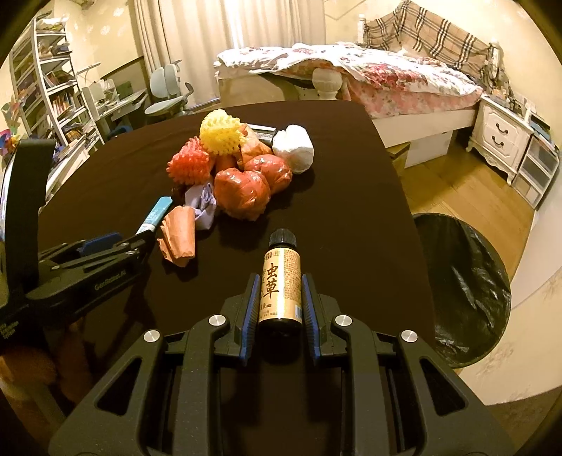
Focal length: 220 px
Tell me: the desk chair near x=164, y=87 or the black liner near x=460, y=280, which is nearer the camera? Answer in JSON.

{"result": "black liner"}

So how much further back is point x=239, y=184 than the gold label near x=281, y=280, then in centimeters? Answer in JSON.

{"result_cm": 4.2}

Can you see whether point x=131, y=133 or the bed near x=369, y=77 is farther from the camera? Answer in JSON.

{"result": "bed near x=369, y=77"}

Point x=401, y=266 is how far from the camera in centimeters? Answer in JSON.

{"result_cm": 13.6}

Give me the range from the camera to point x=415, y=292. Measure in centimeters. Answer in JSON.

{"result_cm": 12.1}

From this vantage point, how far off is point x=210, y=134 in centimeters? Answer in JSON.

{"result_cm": 18.6}

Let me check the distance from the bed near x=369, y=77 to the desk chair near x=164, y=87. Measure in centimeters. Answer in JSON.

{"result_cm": 217.1}

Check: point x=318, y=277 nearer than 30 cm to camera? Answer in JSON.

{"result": true}

